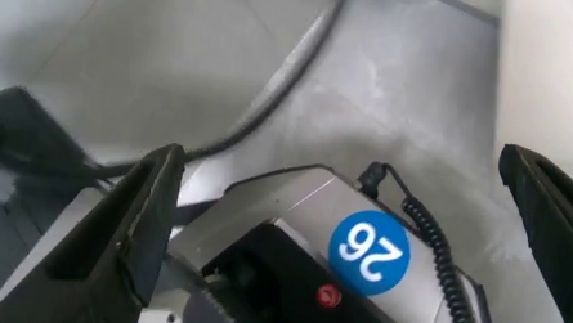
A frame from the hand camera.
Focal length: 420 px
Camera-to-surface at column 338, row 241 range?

56.2 cm.

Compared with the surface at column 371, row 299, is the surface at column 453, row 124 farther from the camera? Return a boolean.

True

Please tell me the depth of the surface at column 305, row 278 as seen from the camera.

55.8 cm.

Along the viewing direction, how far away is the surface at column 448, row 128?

74.6 cm.

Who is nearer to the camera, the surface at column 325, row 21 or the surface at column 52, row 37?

The surface at column 52, row 37.

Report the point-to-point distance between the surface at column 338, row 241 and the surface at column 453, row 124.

34.1 cm.

